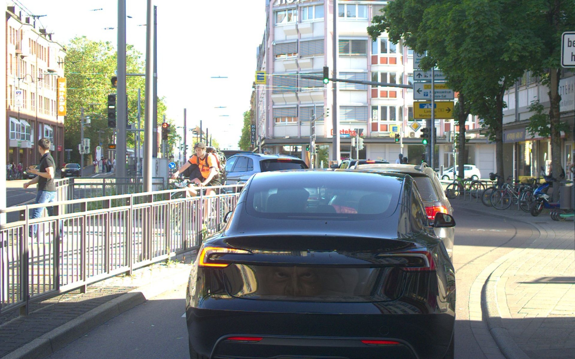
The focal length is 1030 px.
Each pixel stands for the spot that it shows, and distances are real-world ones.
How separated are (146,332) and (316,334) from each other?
301 cm

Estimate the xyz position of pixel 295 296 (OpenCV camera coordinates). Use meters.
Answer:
(0.06, 0.75, 6.37)

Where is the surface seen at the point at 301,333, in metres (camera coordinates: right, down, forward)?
(0.10, 0.97, 6.33)

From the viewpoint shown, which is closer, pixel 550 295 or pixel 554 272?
pixel 550 295

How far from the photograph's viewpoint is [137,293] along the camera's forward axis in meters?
10.6

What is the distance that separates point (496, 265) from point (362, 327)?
892cm

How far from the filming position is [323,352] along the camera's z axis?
6271mm

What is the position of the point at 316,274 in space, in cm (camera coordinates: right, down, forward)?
(20, 61, 638)

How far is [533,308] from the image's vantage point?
1055 centimetres

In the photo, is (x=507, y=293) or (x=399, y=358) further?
(x=507, y=293)

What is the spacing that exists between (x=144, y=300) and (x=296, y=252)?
4460mm

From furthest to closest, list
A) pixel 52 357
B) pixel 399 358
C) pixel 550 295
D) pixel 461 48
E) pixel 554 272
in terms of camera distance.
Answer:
1. pixel 461 48
2. pixel 554 272
3. pixel 550 295
4. pixel 52 357
5. pixel 399 358

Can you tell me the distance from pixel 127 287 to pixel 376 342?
528 cm

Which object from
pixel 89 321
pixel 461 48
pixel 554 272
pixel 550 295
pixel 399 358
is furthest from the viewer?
pixel 461 48

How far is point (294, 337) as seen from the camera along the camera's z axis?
250 inches

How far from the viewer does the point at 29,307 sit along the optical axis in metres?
8.88

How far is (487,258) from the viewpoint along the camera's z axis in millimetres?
15817

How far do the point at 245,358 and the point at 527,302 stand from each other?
539cm

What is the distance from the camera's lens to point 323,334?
6336 mm

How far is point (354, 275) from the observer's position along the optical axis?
636 centimetres

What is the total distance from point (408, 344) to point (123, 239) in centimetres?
548

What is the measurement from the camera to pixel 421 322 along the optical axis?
6.29 meters

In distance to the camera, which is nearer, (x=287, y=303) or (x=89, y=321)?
(x=287, y=303)
